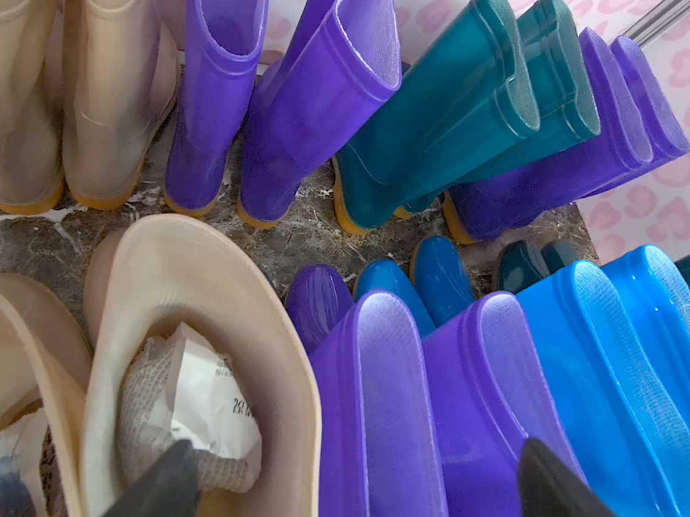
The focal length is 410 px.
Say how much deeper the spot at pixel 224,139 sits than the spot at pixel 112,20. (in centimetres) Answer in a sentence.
The spot at pixel 224,139 is more remote from the camera than the spot at pixel 112,20 by 9.4 centimetres.
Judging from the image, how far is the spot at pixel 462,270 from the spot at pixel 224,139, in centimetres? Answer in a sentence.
Measured in 3D, the distance from the spot at pixel 462,270 to the spot at pixel 224,139 is 34.9 centimetres.
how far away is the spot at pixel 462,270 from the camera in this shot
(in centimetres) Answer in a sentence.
The image puts the spot at pixel 462,270 at a depth of 53.2 centimetres.
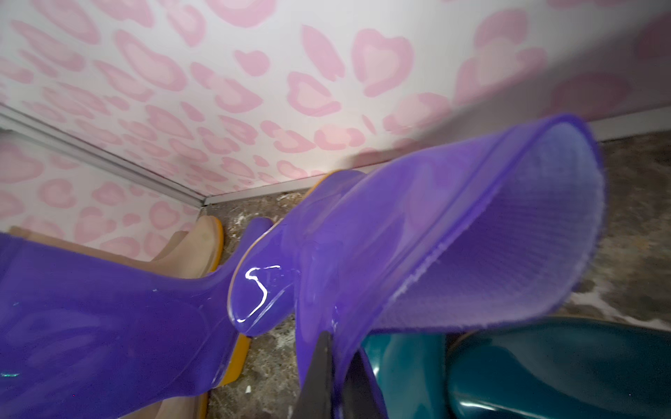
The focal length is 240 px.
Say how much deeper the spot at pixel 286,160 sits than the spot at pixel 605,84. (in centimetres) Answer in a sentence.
The spot at pixel 286,160 is more remote from the camera than the spot at pixel 605,84 by 21.3 centimetres.
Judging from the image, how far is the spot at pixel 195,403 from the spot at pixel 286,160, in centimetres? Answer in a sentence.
Measured in 3D, the distance from the spot at pixel 195,403 to the spot at pixel 286,160 is 37.9 centimetres.
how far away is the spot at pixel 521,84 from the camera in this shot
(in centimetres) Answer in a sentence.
The image puts the spot at pixel 521,84 at a depth of 20.9 centimetres.
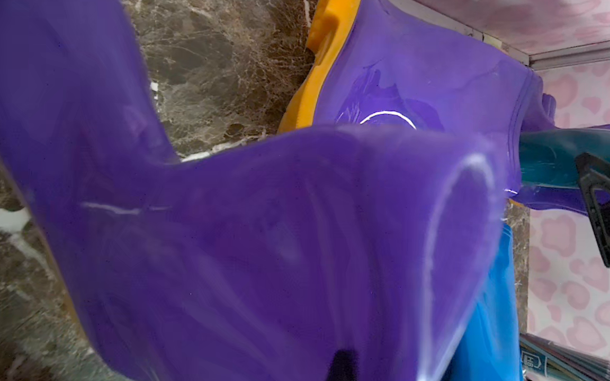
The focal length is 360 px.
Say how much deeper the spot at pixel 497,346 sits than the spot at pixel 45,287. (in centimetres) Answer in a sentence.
The spot at pixel 497,346 is more remote from the camera than the spot at pixel 45,287 by 12.1 centimetres.
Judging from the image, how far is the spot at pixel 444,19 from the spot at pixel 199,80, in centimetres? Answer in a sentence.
Measured in 3D, the distance from the spot at pixel 444,19 to the spot at pixel 199,80 is 40.9 centimetres.
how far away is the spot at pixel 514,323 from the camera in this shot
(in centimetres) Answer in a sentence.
The image puts the spot at pixel 514,323 at a depth of 41.7 centimetres.
